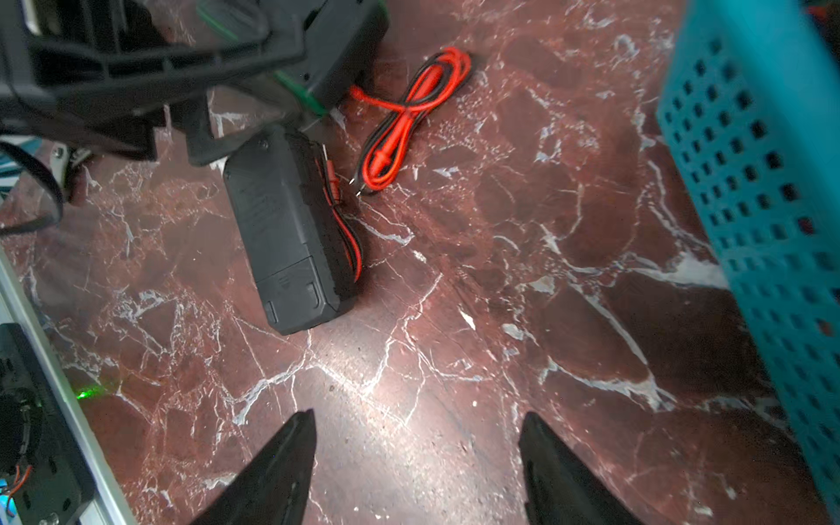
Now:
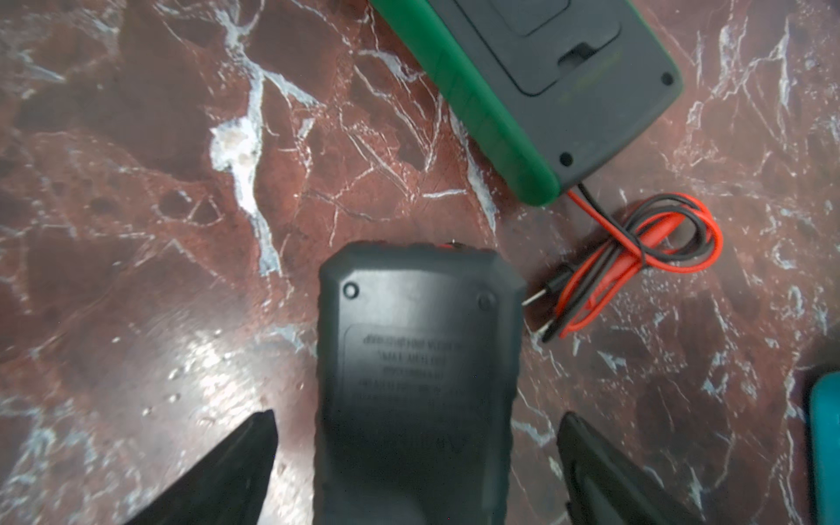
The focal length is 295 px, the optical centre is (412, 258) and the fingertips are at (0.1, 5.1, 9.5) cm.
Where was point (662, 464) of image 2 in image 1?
[510, 230]
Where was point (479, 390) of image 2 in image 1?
[277, 186]
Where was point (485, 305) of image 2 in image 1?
[265, 150]
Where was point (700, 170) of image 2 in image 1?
[489, 4]
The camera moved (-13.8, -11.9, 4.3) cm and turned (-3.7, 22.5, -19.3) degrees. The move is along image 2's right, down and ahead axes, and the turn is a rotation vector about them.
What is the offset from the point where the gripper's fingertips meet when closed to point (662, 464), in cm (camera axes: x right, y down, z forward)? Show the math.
Match in image 1: (510, 230)
Lens distortion: small
With the camera's turn undone = (510, 230) rotated by (3.7, -22.5, 19.3) degrees = (400, 226)
Shift in x = 400 - 662 = -262 px
Pixels from centre = 400 - 412 = -12 px
Depth = (focal length * move right - pixels from centre * move ahead) / shift = (295 * (-13.8) - (-12) * 4.3) / (-262) = (-4071 - (-51.6)) / (-262) = -4019.4 / (-262) = 15.3 cm
Right of the camera ≈ 13.0 cm
Down from the camera ≈ 10.0 cm
From the fingertips = (right, down, depth) - fingertips = (13.0, 10.0, 15.3) - (0.1, 5.1, 9.5) = (12.9, 4.9, 5.8) cm
If I closed now, would that point be between the fingertips? no
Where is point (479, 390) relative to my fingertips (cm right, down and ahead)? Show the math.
Match in image 1: (277, 186)
Lens distortion: small
With the camera's turn undone = (277, 186) rotated by (3.7, -22.5, 19.3) degrees = (143, 61)
Shift in x = 143 - 479 = -336 px
Pixels from centre = 143 - 412 = -269 px
Depth = (focal length * move right - pixels from centre * move ahead) / shift = (295 * (-13.8) - (-269) * 4.3) / (-336) = (-4071 - (-1156.7)) / (-336) = -2914.3 / (-336) = 8.7 cm
Right of the camera ≈ 2.0 cm
Down from the camera ≈ 3.6 cm
From the fingertips = (right, down, depth) - fingertips = (2.0, 3.6, 8.7) - (0.1, 5.1, 9.5) = (1.9, -1.5, -0.8) cm
If I closed now, would that point be between the fingertips? maybe
